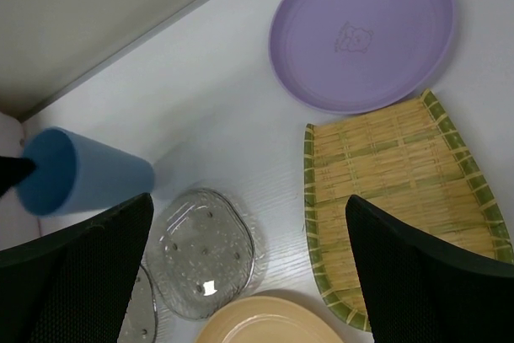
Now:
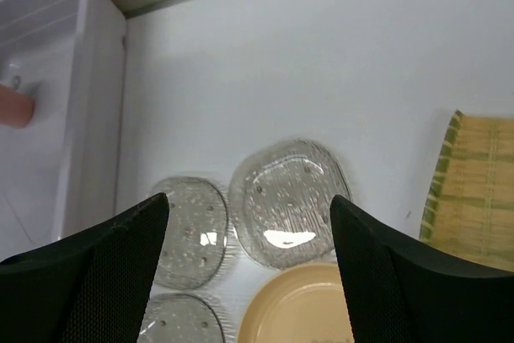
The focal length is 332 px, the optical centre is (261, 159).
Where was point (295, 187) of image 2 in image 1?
[204, 234]
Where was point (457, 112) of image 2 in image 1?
[308, 125]
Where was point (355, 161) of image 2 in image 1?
[246, 193]
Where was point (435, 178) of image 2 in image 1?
[306, 190]
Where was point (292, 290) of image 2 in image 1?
[224, 334]
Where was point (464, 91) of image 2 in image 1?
[316, 102]
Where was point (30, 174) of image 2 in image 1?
out of view
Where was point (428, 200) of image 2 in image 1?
[306, 212]
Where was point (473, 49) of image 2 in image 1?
[312, 64]
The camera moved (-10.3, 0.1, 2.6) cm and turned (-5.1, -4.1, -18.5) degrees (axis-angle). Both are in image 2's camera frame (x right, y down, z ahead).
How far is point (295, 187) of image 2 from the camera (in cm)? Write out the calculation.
In image 1: (204, 234)
Lens distortion: small
Corrected for the turn = (204, 234) rotated by (5.1, 4.1, 18.5) degrees = (213, 186)
Disparity in x = 213 - 295 = -82 px
Pixels from centre = 213 - 261 = -48 px
Depth = (focal length * move right - pixels from centre * move ahead) / disparity = (332 * (-10.3) - (-48) * 2.6) / (-82) = (-3419.6 - (-124.8)) / (-82) = -3294.8 / (-82) = 40.2 cm
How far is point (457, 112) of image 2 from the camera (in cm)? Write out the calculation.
In image 1: (308, 125)
Lens distortion: small
Corrected for the turn = (308, 125) rotated by (5.1, 4.1, 18.5) degrees = (346, 116)
Disparity in x = 346 - 457 = -111 px
Pixels from centre = 346 - 261 = 85 px
Depth = (focal length * move right - pixels from centre * move ahead) / disparity = (332 * (-10.3) - 85 * 2.6) / (-111) = (-3419.6 - 221) / (-111) = -3640.6 / (-111) = 32.8 cm
